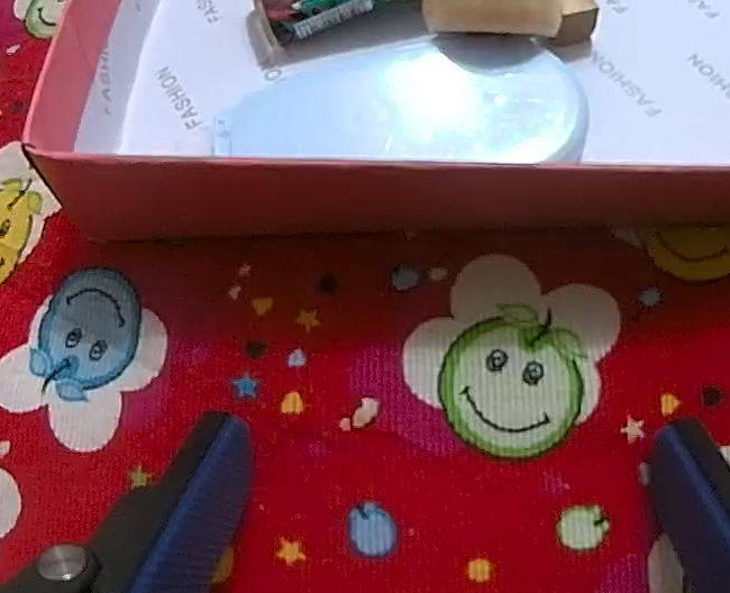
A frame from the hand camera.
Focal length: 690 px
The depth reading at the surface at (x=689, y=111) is 144 mm.
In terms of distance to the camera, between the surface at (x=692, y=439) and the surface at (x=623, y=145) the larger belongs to the surface at (x=623, y=145).
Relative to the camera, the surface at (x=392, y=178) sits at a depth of 111 mm.
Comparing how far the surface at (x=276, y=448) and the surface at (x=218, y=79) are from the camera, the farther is the surface at (x=218, y=79).
